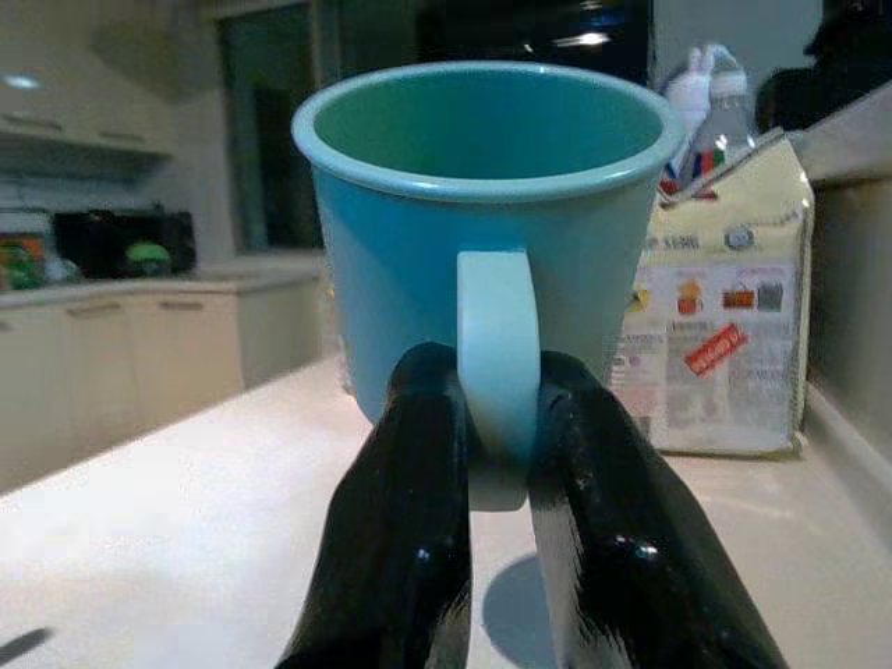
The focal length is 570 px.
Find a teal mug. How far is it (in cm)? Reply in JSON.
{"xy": [488, 188], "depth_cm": 9.2}
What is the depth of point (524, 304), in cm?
8.6
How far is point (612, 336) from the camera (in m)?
0.139
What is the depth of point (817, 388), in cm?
44.2
